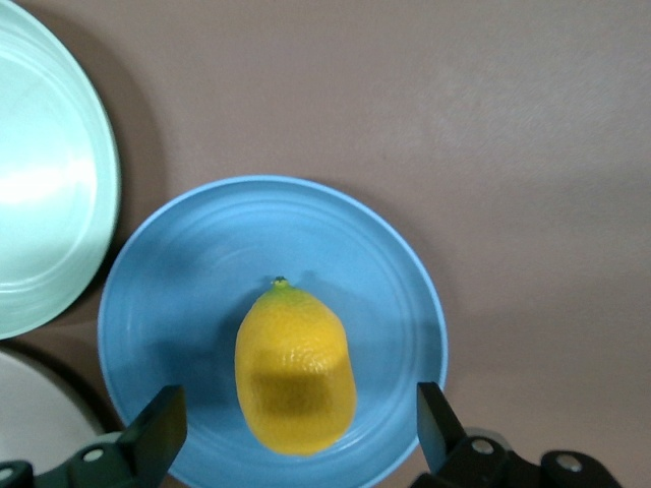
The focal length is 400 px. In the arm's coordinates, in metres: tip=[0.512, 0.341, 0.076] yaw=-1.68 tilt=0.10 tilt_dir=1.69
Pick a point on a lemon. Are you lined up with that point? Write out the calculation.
Lemon: at (295, 368)
Where the gripper would land: (306, 375)
Gap right in the picture ≈ -0.005 m
Gap up in the picture ≈ 0.003 m
Picture right, in the arm's axes = (cos(yaw), sin(yaw)) = (cos(-1.68), sin(-1.68)) = (-0.109, -0.994)
Picture up, in the arm's axes = (-sin(yaw), cos(yaw)) = (0.994, -0.109)
Move = gap right × picture right + gap up × picture up = -0.005 × (-0.109, -0.994) + 0.003 × (0.994, -0.109) = (0.004, 0.005) m
New position = tip + move = (0.512, 0.341) + (0.004, 0.005) = (0.516, 0.346) m
Length of the move = √(0.004² + 0.005²) = 0.006 m
Lined up (within 0.02 m)? 0.006 < 0.02, so yes
